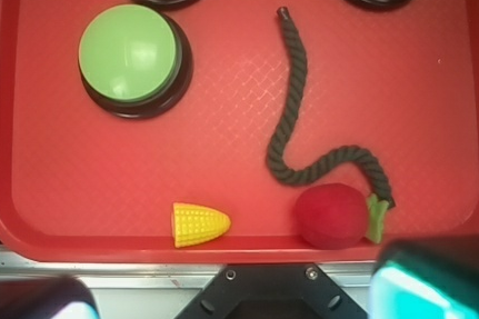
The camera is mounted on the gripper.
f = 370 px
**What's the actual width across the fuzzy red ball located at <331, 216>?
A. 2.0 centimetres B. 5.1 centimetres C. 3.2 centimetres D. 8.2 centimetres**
B

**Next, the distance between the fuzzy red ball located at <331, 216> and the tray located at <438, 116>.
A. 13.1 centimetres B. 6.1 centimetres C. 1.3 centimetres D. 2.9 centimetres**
A

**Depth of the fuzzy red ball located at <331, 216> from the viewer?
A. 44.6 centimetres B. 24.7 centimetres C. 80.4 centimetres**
B

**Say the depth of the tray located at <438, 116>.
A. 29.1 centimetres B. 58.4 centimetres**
A

